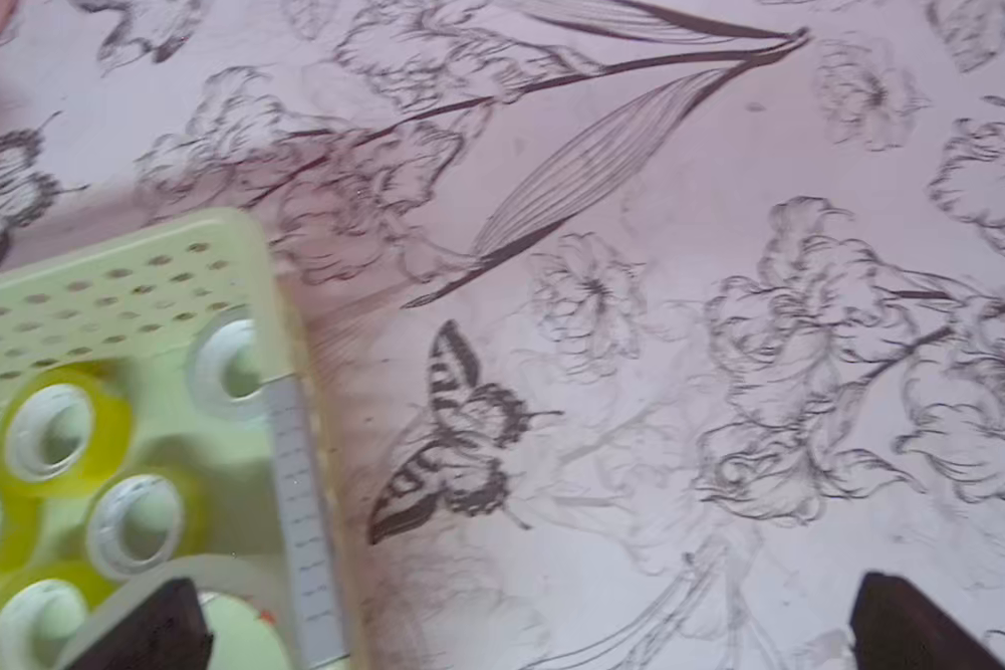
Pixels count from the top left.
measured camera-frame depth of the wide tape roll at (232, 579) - 23 centimetres
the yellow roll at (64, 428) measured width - 5 centimetres
